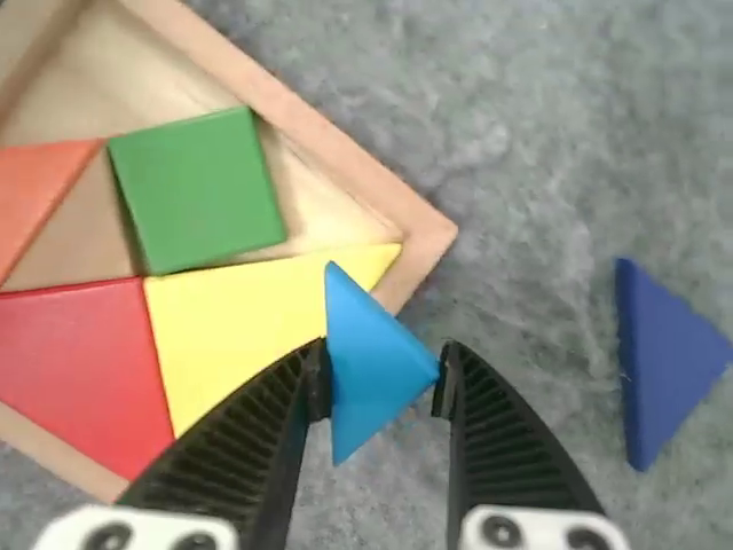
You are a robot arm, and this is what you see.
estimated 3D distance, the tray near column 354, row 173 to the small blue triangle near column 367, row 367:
5.2cm
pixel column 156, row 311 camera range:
13.7cm
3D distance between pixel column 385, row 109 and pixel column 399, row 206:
2.8cm
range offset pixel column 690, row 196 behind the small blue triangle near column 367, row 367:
3.5cm
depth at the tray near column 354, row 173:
13.8cm
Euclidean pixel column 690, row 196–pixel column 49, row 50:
18.1cm
